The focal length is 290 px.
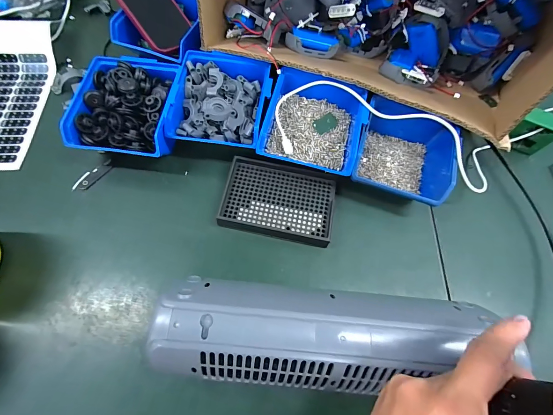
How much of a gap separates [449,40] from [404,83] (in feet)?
0.329

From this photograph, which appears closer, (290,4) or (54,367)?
(54,367)

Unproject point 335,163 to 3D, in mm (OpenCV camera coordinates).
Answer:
(75, -56, 368)

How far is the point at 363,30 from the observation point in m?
0.441

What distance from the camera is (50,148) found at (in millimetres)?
382

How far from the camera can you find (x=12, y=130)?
39.0 cm

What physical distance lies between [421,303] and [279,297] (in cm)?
13.9

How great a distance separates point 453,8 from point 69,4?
0.609 m

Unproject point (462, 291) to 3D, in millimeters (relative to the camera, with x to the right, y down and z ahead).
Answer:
(212, 95, 340)

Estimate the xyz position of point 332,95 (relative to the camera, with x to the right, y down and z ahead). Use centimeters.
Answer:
(7.8, -15.7, 39.8)

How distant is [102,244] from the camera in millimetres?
335

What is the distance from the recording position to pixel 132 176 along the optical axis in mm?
376

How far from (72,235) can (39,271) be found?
5.0 cm

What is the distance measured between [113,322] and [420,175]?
16.08 inches

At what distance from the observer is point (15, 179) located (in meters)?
0.360

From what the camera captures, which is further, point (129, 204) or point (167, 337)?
point (129, 204)

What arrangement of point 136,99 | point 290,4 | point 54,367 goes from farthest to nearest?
point 290,4 → point 136,99 → point 54,367

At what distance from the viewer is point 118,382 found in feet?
0.940

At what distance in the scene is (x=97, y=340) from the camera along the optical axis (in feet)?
0.963

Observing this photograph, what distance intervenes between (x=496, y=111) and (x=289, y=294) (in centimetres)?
38.4

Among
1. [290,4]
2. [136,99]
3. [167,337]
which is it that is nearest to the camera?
[167,337]

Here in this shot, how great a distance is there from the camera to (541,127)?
1.293 ft

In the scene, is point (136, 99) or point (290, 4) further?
point (290, 4)
